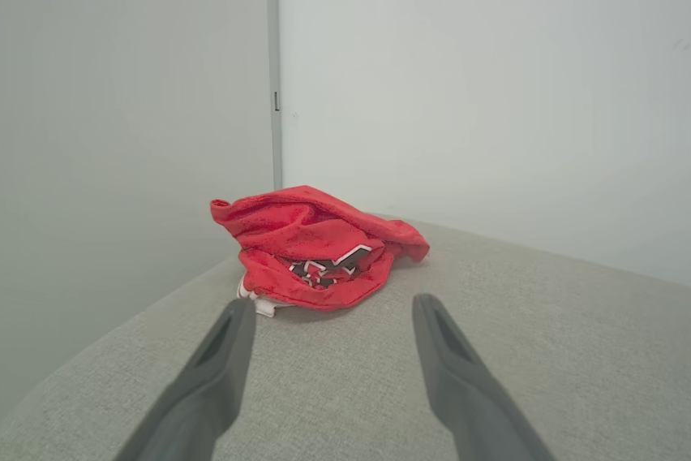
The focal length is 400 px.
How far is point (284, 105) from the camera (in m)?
0.84
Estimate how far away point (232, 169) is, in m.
0.76
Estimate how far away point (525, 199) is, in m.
0.68
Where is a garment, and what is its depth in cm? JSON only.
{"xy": [315, 247], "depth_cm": 33.9}
